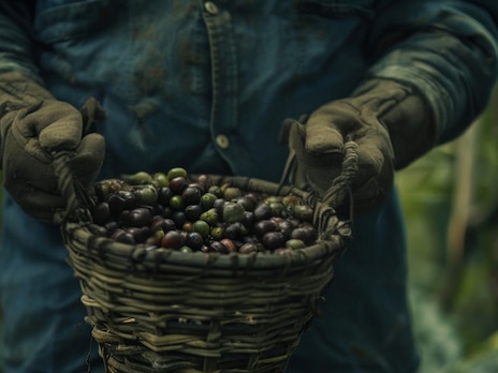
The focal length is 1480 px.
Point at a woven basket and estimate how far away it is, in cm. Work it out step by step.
Position in the image: (200, 304)
Opposite edges: (82, 300), (316, 307)
Span in pixels = √((316 − 82)² + (307 − 300)²) = 234 px
Real span ≈ 23.5 cm
Distance = focal length × real span / span in pixels = 1480 × 23.5 / 234 = 148.6 cm
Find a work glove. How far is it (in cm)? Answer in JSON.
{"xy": [33, 139], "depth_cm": 159.2}
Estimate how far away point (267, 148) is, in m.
1.756
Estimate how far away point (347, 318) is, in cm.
176.6
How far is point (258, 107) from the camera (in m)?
1.750
